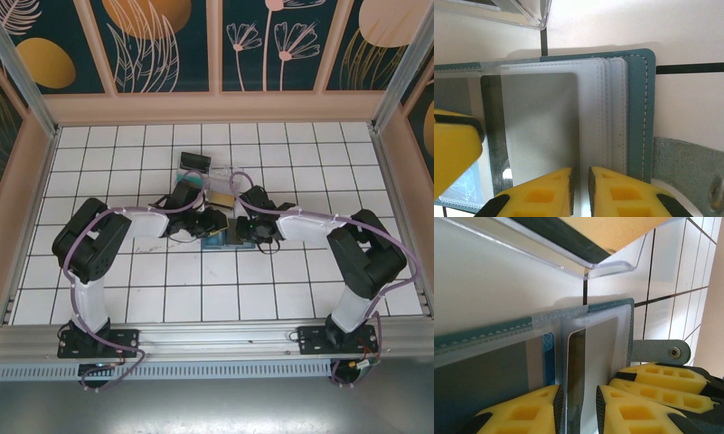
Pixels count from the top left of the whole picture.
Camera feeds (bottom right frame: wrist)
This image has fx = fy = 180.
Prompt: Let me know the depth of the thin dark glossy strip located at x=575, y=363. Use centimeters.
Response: 10.0cm

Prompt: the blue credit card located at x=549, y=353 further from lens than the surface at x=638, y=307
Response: Nope

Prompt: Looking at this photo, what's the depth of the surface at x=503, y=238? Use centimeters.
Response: 6.9cm

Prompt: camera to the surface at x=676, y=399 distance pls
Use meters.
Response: 0.111m

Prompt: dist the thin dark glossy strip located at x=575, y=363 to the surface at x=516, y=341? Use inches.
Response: 1.4in

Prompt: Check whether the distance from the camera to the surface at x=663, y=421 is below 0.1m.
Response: Yep

